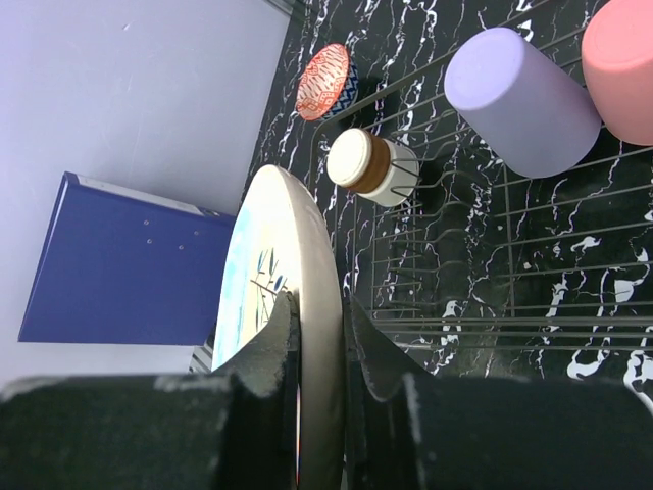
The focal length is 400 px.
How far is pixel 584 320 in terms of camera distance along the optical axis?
0.338 meters

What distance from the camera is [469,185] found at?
0.445 metres

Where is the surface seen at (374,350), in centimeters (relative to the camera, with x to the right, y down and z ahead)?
(1.0, 2.3, 9.0)

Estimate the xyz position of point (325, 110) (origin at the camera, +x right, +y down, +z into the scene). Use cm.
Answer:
(-0.7, -20.1, 57.8)

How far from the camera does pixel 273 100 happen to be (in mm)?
806

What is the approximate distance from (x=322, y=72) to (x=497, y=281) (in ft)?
1.367

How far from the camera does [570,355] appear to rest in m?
0.342

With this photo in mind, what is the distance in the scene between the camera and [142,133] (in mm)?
712

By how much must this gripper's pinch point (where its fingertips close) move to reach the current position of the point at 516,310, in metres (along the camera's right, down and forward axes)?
(0.181, 0.040, 0.234)

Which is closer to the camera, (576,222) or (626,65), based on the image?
(626,65)

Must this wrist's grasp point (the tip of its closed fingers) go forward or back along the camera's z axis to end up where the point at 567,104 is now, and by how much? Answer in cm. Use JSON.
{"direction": "forward", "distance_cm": 15.2}

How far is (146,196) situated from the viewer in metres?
0.637

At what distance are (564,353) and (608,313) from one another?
49 millimetres

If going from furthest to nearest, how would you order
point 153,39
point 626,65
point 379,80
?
1. point 153,39
2. point 379,80
3. point 626,65

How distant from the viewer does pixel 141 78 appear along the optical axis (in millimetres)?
692

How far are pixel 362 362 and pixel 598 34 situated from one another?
0.279 meters

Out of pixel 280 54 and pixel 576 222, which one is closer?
pixel 576 222

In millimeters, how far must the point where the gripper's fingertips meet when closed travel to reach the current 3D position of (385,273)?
370

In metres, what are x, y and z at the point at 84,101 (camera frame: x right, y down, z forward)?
(-0.404, -0.242, 0.649)

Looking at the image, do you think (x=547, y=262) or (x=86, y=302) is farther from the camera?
(x=86, y=302)

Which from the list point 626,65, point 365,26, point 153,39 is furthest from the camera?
point 153,39

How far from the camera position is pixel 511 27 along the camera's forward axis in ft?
1.449

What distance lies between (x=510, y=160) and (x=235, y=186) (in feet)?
1.997

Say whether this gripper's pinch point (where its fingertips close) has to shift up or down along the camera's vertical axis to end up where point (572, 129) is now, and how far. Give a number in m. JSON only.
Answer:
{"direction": "up", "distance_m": 0.116}

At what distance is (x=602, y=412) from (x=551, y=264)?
0.382 metres

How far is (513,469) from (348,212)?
559 mm

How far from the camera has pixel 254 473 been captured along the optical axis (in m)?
0.053
